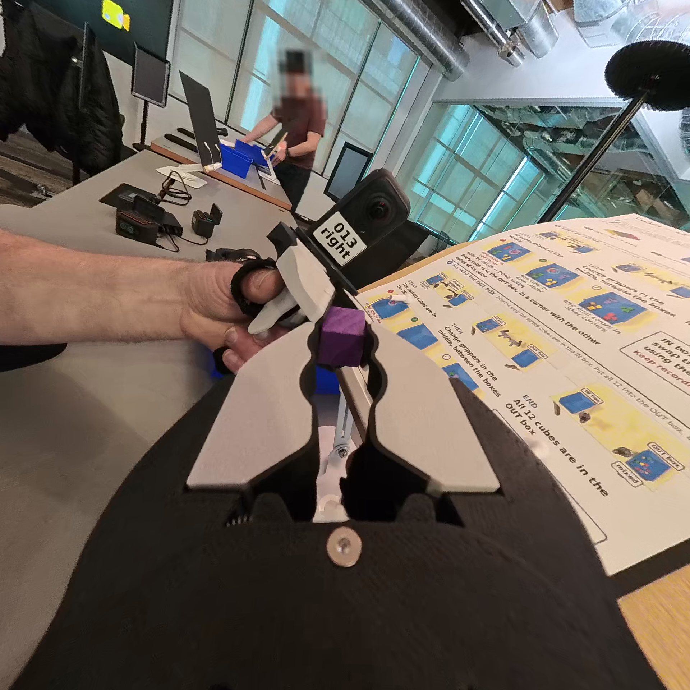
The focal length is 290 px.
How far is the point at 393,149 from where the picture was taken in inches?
186.59

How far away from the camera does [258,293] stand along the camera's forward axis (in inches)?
6.78

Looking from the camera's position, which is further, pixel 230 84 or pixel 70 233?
pixel 230 84

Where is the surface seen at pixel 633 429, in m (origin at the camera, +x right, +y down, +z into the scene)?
(0.169, 0.050, 0.169)

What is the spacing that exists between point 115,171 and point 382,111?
4834mm

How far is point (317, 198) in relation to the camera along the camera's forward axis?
4802mm

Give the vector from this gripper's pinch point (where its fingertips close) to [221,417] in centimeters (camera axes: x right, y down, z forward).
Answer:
(-3.3, 2.8, -6.6)

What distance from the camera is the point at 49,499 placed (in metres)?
0.229

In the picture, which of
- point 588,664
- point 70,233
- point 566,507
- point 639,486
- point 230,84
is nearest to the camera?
point 588,664

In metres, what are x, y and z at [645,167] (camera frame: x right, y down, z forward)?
(3.210, -1.900, 3.095)

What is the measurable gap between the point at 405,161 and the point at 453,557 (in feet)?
18.745

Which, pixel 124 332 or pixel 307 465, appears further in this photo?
pixel 124 332

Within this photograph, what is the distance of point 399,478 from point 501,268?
29.3cm

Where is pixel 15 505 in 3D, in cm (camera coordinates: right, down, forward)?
(-24.8, 12.1, 21.8)

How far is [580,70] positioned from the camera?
260.7 cm

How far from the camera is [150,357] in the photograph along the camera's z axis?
0.383m

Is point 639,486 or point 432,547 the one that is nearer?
point 432,547

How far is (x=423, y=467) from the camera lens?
0.219ft

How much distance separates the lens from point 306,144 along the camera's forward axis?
274.1cm

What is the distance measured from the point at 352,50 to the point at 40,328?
5550mm

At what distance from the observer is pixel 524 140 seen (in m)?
4.664

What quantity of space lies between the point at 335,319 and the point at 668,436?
19.8 centimetres

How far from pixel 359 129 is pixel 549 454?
18.450 ft

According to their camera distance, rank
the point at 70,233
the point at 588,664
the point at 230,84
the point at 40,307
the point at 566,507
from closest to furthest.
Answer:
the point at 588,664, the point at 566,507, the point at 40,307, the point at 70,233, the point at 230,84

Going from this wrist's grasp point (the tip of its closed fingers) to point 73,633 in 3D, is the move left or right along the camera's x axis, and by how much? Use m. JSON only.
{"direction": "left", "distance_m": 0.040}

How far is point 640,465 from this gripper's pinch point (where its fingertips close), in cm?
17.8

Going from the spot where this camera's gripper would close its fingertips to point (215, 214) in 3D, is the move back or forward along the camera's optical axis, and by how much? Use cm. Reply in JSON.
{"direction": "forward", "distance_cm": 76.6}
